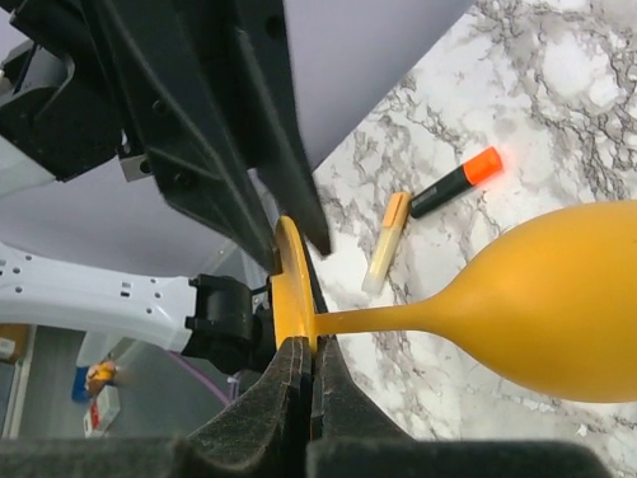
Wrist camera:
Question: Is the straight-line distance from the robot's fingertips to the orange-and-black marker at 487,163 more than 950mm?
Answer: no

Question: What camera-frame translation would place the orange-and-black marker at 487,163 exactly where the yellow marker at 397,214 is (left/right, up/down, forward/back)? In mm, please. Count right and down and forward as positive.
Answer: -79, 40, 65

